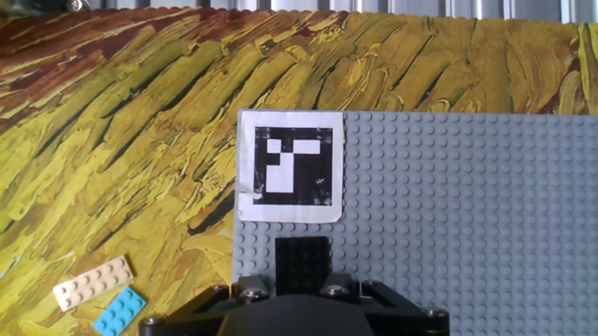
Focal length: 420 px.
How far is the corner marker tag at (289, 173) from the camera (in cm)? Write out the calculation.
True span ≈ 7.0 cm
Edges: (289, 221), (291, 111)
Span in the image = √((291 - 289)² + (221 - 111)²) = 110 px
Depth = focal length × true span / span in the image = 420 × 7.0 / 110 = 26.7 cm
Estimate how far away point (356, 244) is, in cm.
26.4
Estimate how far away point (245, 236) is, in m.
0.266
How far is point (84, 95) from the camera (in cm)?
27.3
